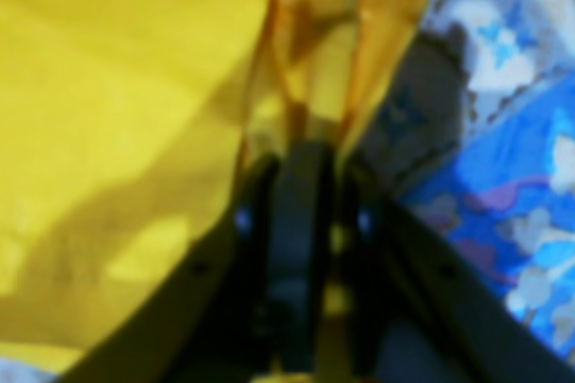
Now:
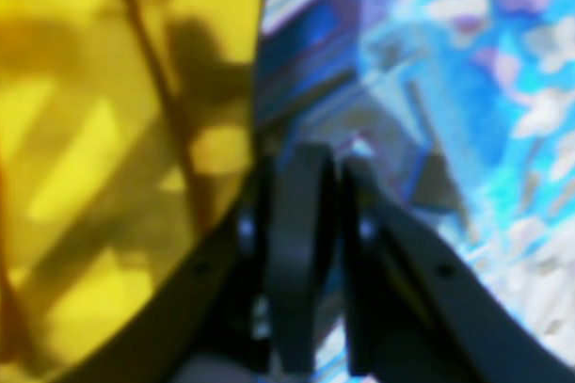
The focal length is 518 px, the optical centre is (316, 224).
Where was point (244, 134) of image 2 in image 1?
hidden
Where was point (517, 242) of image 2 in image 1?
out of view
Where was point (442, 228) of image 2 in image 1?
out of view
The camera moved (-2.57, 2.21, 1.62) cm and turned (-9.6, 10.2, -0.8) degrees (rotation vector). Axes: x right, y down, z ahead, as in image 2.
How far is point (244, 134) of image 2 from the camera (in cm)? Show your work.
Match in image 1: hidden, so can't triangulate
Estimated depth ≈ 11.2 cm
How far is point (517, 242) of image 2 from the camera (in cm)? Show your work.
Match in image 1: out of view, so can't triangulate
Estimated depth ≈ 15.4 cm
